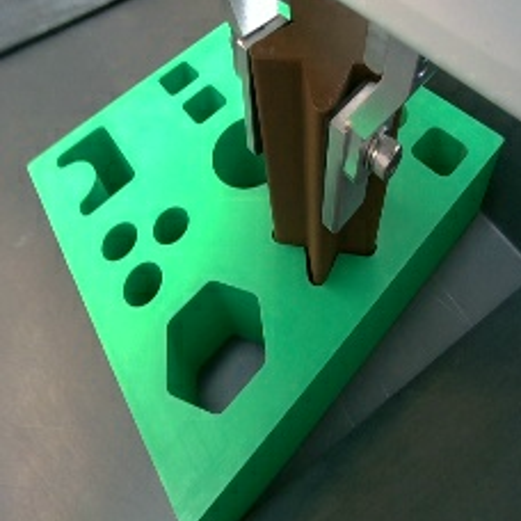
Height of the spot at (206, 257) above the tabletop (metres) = 0.05
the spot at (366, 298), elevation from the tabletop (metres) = 0.05
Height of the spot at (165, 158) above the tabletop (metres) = 0.05
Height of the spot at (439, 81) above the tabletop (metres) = 0.04
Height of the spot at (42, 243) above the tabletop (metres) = 0.00
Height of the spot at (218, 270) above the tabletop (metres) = 0.05
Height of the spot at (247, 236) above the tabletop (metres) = 0.05
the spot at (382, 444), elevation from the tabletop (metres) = 0.02
